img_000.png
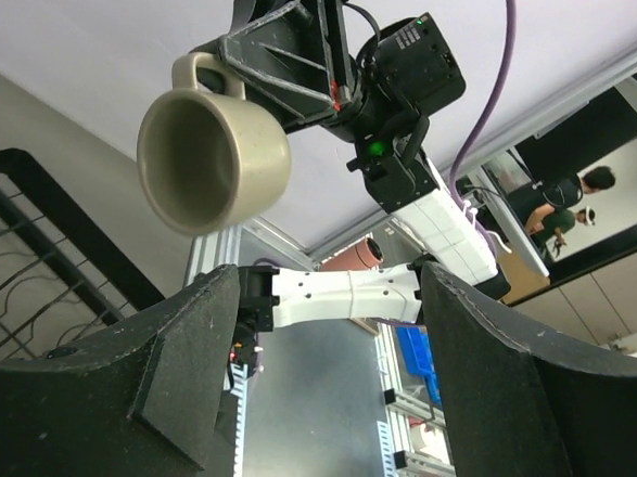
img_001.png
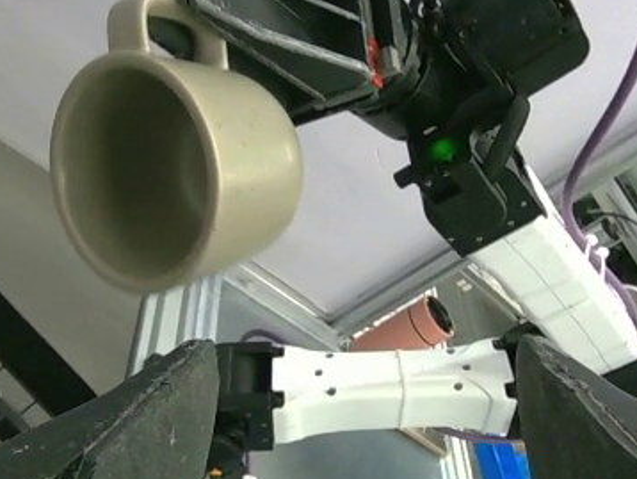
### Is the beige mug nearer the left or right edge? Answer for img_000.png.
left

